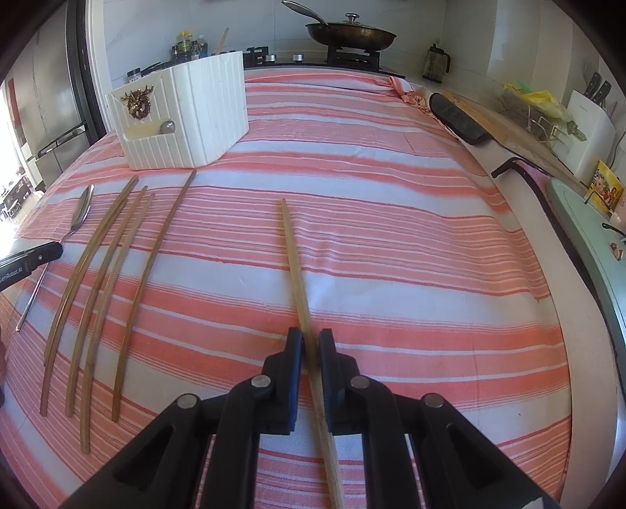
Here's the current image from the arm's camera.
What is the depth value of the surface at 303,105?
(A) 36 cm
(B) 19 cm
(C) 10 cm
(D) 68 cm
(A)
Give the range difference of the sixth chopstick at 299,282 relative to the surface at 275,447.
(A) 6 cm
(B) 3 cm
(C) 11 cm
(A)
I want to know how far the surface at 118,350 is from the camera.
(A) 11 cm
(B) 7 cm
(A)
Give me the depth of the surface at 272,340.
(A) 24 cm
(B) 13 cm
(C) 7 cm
(B)
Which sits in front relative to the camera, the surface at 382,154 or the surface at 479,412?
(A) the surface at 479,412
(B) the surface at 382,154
(A)
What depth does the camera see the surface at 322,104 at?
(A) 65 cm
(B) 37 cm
(B)
